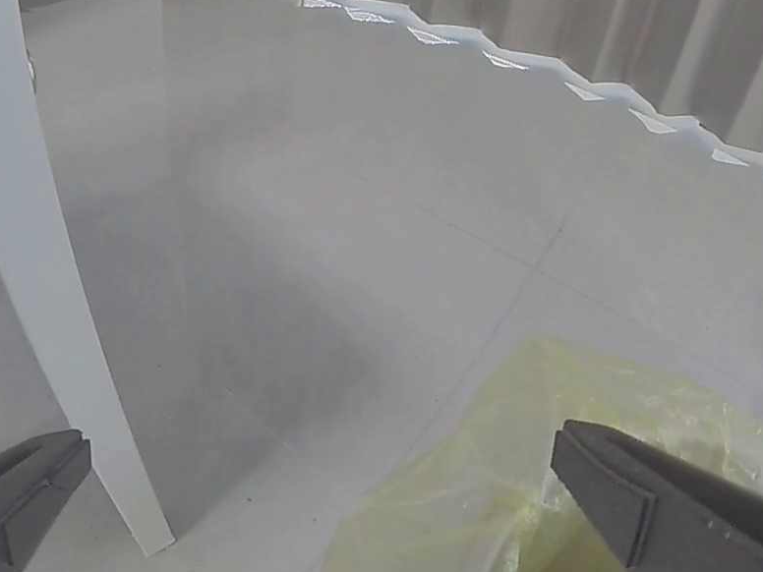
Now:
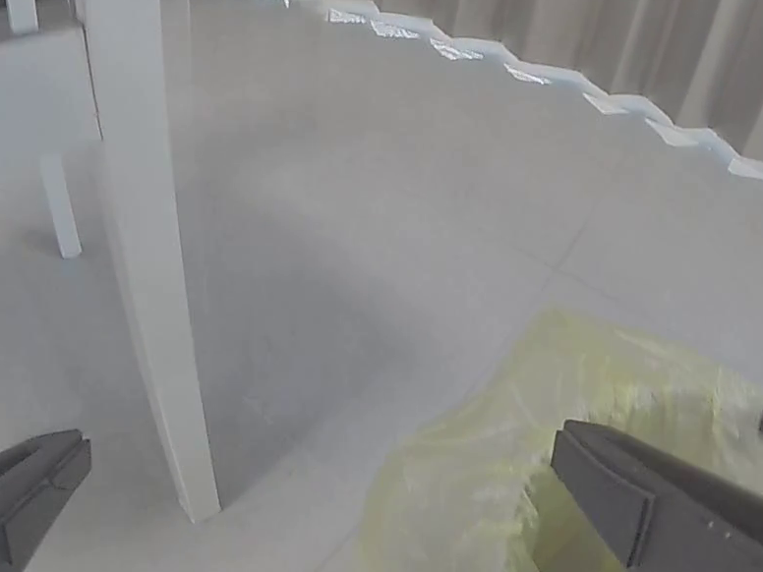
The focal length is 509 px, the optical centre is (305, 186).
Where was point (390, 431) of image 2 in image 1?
[358, 450]
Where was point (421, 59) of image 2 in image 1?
[396, 45]
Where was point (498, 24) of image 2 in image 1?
[475, 9]
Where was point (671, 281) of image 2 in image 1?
[654, 279]
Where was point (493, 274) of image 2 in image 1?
[468, 275]
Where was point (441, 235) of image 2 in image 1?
[415, 233]
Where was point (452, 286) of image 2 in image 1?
[426, 289]
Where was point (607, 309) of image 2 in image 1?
[588, 310]
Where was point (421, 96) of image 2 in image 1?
[395, 85]
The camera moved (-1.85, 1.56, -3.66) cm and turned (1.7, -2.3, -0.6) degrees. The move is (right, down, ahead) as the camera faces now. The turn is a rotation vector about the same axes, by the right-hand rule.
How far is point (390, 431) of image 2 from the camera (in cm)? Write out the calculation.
Match in image 1: (358, 450)
Lens distortion: too large to triangulate
Depth by eye ≈ 44.2 cm
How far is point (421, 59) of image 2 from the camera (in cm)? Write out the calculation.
Match in image 1: (396, 45)
Lens distortion: small
Without the rotation = (396, 45) rotated by (-1.7, 2.3, 0.6) degrees = (418, 61)
Shift in x = 418 − 421 = -3 px, too small to triangulate
Depth by eye ≈ 129.1 cm
